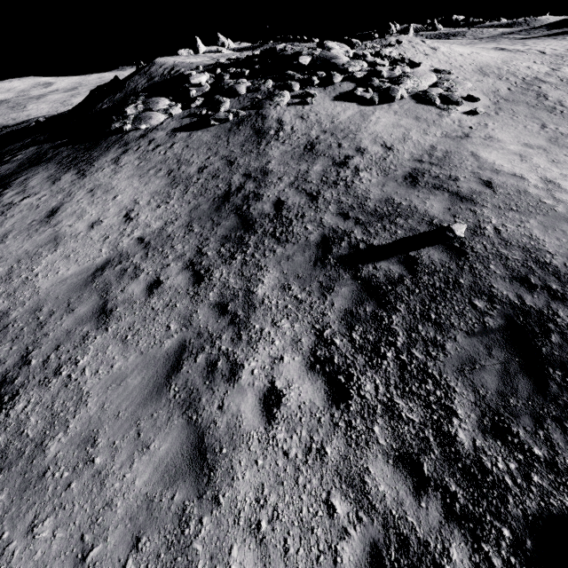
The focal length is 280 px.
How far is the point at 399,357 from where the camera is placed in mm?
4699

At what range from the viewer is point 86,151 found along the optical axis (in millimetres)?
13148

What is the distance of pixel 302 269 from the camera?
6473 millimetres

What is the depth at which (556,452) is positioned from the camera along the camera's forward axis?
3568 mm

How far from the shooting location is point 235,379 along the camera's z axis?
4578 mm

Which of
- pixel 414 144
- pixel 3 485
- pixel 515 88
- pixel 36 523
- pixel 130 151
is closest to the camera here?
pixel 36 523

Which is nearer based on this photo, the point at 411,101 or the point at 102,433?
the point at 102,433

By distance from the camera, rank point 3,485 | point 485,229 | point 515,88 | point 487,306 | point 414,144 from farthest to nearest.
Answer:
point 515,88 → point 414,144 → point 485,229 → point 487,306 → point 3,485

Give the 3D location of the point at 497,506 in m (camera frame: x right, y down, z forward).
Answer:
(2.41, 2.51, 3.20)

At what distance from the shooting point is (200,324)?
5633mm

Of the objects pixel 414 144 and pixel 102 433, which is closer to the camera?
pixel 102 433

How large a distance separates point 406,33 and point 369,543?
320ft

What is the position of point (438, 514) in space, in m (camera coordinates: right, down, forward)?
(1.73, 2.58, 3.18)

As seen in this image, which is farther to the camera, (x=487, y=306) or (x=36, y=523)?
(x=487, y=306)

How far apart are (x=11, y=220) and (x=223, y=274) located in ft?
27.3

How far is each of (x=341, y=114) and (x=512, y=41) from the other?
134 feet

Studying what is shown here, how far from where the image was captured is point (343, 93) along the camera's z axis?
13922mm

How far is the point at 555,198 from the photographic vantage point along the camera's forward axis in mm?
7094

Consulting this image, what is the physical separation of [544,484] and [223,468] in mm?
3849

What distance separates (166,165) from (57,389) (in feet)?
29.4

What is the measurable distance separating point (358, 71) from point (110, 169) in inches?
536

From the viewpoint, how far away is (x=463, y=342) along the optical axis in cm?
474

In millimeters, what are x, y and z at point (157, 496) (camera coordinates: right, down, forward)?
(-1573, 2643, 3531)
